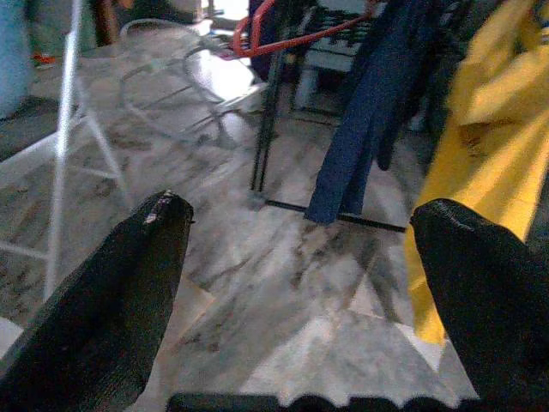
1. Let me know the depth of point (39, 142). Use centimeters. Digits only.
60.5
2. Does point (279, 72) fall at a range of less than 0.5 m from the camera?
Nope.
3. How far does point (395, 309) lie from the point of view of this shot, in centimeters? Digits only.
85.4
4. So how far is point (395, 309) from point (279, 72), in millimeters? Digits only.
671
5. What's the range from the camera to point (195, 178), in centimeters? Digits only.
112.4
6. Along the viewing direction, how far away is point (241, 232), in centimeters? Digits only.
97.6
